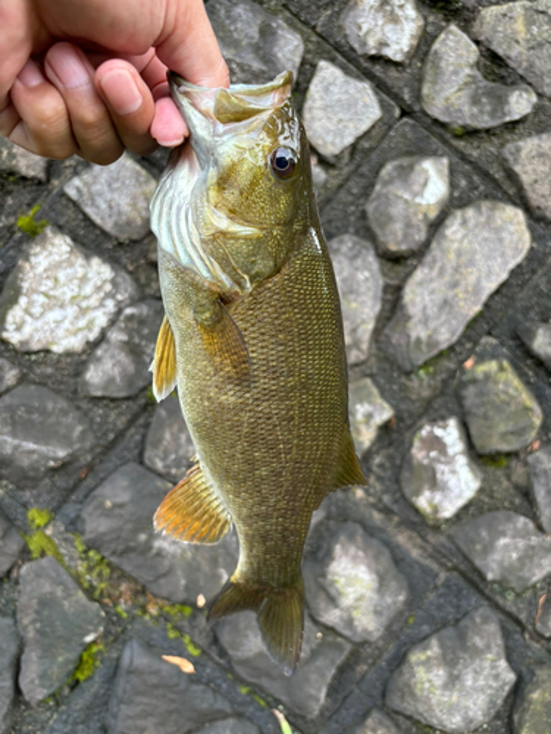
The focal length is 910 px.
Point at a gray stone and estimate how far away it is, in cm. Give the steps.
Position in the image: (456, 279)
Edge pixels: (397, 361), (510, 206)
Apparent span = √((510 − 397)² + (361 − 206)²) = 192 px
Real span ≈ 12.0 cm
Distance from the camera = focal length × real span ÷ apparent span = 910 × 12.0 ÷ 192 = 56.9 cm
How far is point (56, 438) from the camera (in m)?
0.54
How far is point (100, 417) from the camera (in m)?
0.55
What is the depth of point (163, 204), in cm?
39.5
